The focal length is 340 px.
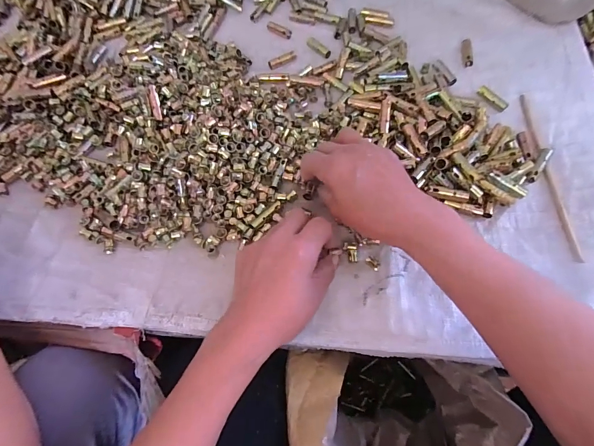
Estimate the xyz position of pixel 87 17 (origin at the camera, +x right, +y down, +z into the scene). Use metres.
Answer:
(-0.317, -0.311, 0.508)

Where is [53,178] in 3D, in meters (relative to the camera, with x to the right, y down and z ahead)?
(-0.287, -0.053, 0.396)

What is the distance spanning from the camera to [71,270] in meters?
0.35

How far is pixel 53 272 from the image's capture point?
0.36 m

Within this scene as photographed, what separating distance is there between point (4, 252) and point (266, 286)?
31.8 cm

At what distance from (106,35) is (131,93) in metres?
0.16

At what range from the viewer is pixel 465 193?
35.7 cm

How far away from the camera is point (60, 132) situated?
16.62 inches

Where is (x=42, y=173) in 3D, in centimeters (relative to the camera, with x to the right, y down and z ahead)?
(-30.4, -5.9, 40.2)

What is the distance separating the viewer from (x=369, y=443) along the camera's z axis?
486 millimetres

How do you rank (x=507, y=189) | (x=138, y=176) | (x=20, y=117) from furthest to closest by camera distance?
(x=20, y=117)
(x=138, y=176)
(x=507, y=189)

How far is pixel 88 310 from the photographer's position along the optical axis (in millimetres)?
331

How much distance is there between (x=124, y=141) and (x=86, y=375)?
10.43 inches

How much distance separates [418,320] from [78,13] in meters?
0.64

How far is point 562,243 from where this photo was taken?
334 millimetres

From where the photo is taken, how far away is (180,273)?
34.8 cm

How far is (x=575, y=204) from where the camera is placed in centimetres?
34.6

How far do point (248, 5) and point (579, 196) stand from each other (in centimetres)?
51.9

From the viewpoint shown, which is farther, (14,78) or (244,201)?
(14,78)

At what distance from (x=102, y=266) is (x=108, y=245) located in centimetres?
2.2

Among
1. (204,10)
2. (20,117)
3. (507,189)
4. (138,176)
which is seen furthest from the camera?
(204,10)

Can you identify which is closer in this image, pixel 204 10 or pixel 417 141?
pixel 417 141
